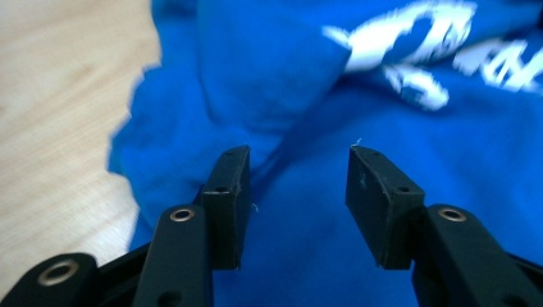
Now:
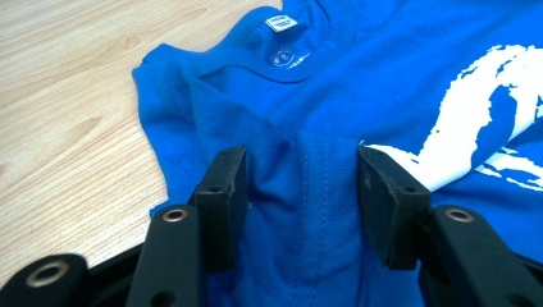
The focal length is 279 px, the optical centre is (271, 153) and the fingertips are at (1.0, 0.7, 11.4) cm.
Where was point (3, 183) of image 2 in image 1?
[4, 122]
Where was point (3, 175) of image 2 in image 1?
[4, 116]
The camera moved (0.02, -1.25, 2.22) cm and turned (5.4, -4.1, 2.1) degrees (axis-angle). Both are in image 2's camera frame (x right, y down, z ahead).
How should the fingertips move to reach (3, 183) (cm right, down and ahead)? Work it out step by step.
Same point in image 1: (4, 122)
Lens distortion: small
Without the rotation = (4, 122) rotated by (-5.4, 4.1, -2.1) degrees = (40, 158)
Shift in x = 40 - 3 = 37 px
Pixels from centre = 40 - 271 = -231 px
Depth = (focal length * move right - pixels from centre * move ahead) / shift = (279 * 0.02 - (-231) * 2.22) / 37 = (5.58 - (-512.82)) / 37 = 518.4 / 37 = 14.0 cm
Right of the camera: about -13.6 cm
Down from the camera: about 1.5 cm
From the fingertips = (right, down, depth) - fingertips = (-13.6, 1.5, 14.0) - (1.0, 0.7, 11.4) = (-14.6, 0.8, 2.6) cm
If I closed now, would that point be between the fingertips? no
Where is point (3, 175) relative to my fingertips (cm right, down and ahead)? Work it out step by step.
Same point in image 1: (4, 116)
Lens distortion: small
Without the rotation = (4, 116) rotated by (-5.4, 4.1, -2.1) degrees = (41, 153)
Shift in x = 41 - 3 = 38 px
Pixels from centre = 41 - 271 = -230 px
Depth = (focal length * move right - pixels from centre * move ahead) / shift = (279 * 0.02 - (-230) * 2.22) / 38 = (5.58 - (-510.6)) / 38 = 516.18 / 38 = 13.6 cm
Right of the camera = (x - centre x) * depth / focal length = (3 - 271) * 13.6 / 279 = -13.1 cm
Down from the camera = (y - centre y) * depth / focal length = (175 - 153) * 13.6 / 279 = 1.1 cm
From the fingertips = (right, down, depth) - fingertips = (-13.1, 1.1, 13.6) - (1.0, 0.7, 11.4) = (-14.1, 0.4, 2.2) cm
If I closed now, would that point be between the fingertips? no
